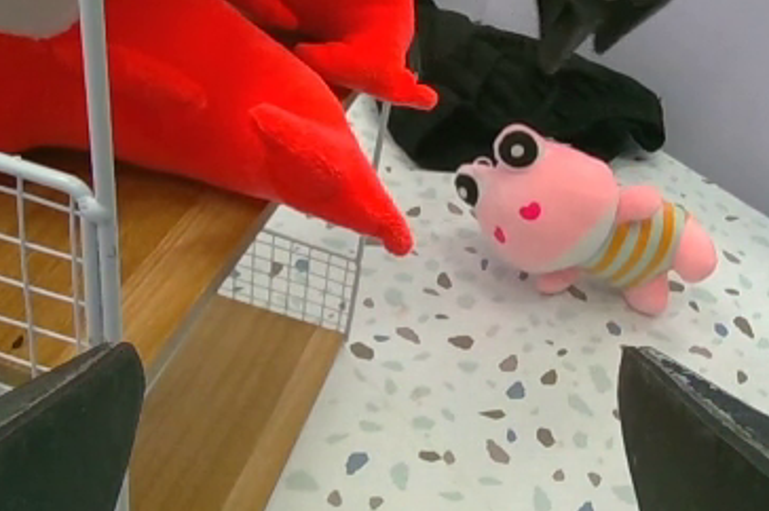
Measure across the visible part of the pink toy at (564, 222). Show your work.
Real size ≈ 18.5 cm
Edge pixels: (458, 169), (666, 273)
Size in the image = √((666 − 458)² + (273 − 169)²) = 233 px
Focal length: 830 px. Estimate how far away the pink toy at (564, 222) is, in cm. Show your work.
Depth = focal length × real size ÷ size in the image = 830 × 18.5 ÷ 233 = 65.9 cm
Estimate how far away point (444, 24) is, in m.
0.966
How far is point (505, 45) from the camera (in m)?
0.971
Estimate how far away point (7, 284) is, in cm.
22.9
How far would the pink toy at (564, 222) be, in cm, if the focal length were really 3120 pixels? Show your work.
Depth = focal length × real size ÷ size in the image = 3120 × 18.5 ÷ 233 = 247.7 cm
